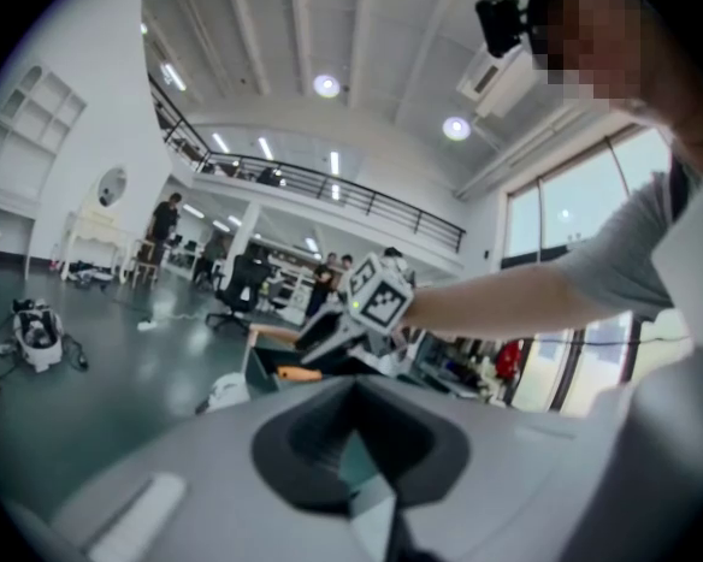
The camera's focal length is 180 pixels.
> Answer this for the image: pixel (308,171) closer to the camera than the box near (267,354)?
No.
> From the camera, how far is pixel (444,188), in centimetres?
443.8 centimetres.
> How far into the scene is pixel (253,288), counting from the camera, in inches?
82.6 inches.
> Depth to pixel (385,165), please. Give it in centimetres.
435.8 centimetres.
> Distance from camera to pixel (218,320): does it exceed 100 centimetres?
Yes.
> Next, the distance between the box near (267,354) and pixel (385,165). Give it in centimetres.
530.7 centimetres.
